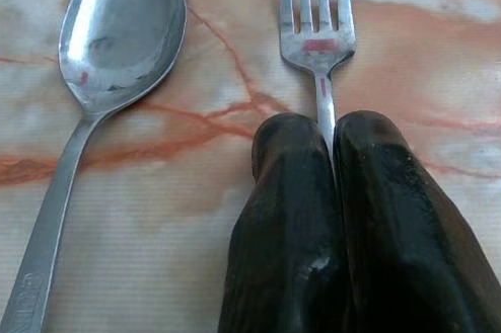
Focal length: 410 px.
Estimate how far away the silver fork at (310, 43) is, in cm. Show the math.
Actual size ≈ 2.3 cm
Endpoints: (280, 43), (355, 43)
Size in the image = 355 − 280 = 75 px
Depth = focal length × actual size / size in the image = 410 × 2.3 / 75 = 12.6 cm
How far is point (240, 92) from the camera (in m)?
0.120
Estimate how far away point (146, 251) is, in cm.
9.4
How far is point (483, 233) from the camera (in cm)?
9.1
